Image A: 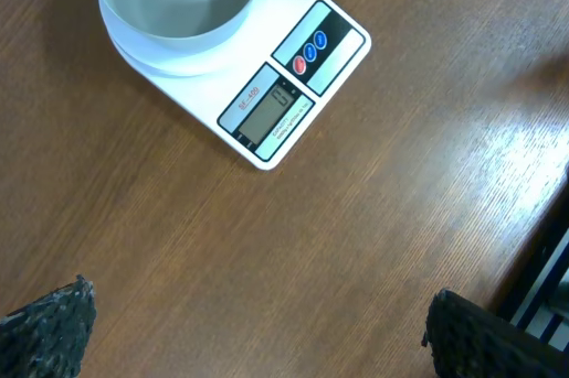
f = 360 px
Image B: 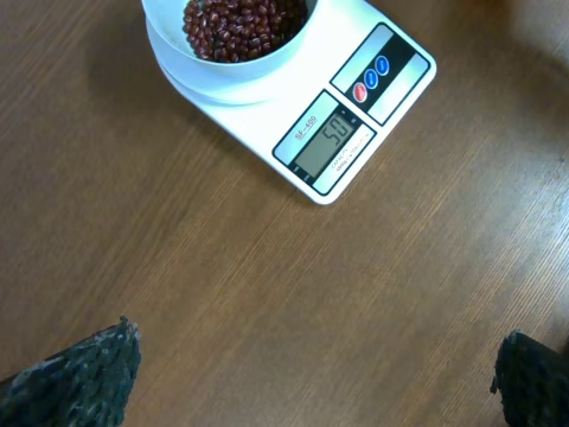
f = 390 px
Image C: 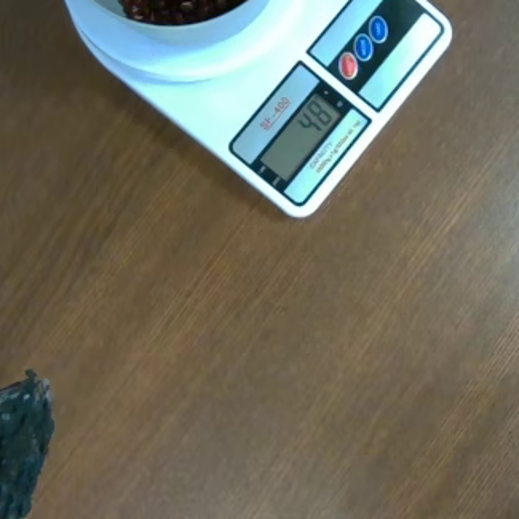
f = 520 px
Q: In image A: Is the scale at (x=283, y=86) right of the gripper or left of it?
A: right
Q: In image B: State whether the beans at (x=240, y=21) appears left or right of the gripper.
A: left
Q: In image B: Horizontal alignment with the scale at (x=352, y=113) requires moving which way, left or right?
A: right
